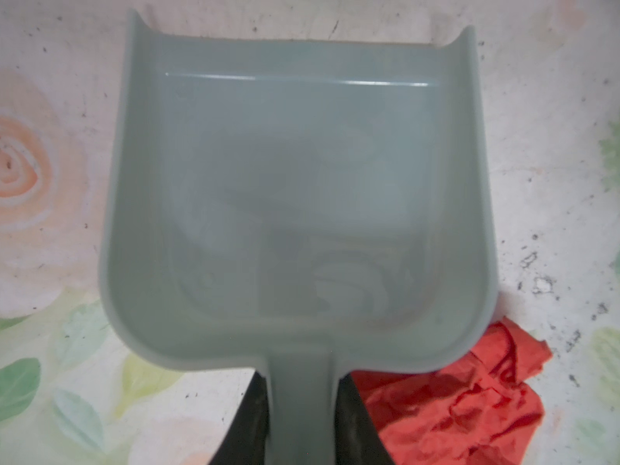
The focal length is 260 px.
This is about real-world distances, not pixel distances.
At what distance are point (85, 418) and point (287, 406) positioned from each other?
0.12 meters

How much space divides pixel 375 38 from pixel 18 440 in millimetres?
244

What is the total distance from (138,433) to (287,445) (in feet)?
0.35

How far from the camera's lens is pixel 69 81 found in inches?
3.98

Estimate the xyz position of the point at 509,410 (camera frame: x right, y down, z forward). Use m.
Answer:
(0.093, 0.077, 0.128)

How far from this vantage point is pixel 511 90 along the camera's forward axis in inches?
4.68

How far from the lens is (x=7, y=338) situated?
0.12m

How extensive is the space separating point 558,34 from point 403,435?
0.560ft

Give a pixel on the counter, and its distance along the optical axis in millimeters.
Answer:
(563,121), 124 millimeters

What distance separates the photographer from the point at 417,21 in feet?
0.36

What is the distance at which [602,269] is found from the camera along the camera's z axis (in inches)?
5.50

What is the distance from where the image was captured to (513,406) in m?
0.13

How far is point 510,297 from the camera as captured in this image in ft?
0.45

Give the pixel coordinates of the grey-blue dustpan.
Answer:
[302, 201]

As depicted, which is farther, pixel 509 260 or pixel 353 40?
pixel 509 260

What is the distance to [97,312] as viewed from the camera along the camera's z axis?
0.12m

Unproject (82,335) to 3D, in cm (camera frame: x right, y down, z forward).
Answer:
(-10.7, 4.5, 12.0)

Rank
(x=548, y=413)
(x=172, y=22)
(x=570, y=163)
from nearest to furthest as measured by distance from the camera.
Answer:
(x=172, y=22) → (x=570, y=163) → (x=548, y=413)
